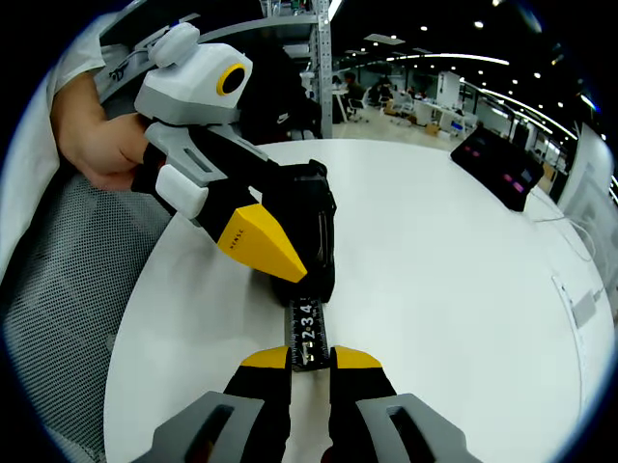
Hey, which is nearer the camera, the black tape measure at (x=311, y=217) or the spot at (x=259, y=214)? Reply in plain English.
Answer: Closer: the spot at (x=259, y=214)
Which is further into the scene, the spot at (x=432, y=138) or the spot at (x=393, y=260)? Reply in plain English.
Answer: My answer is the spot at (x=432, y=138).
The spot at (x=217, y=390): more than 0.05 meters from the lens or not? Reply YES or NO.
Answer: YES.
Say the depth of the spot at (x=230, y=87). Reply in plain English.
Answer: 0.100 meters, roughly.
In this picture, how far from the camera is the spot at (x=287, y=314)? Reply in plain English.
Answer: I'd estimate 0.151 meters.
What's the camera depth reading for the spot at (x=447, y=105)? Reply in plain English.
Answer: Depth: 3.014 meters.
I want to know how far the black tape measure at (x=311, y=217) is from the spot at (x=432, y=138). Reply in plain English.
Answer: About 3.744 meters apart.
